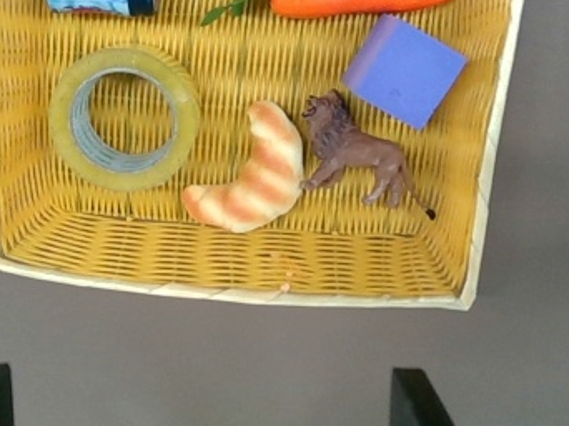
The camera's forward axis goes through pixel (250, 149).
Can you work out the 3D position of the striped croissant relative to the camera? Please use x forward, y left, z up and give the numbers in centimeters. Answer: (50.5, -1.3, -3.1)
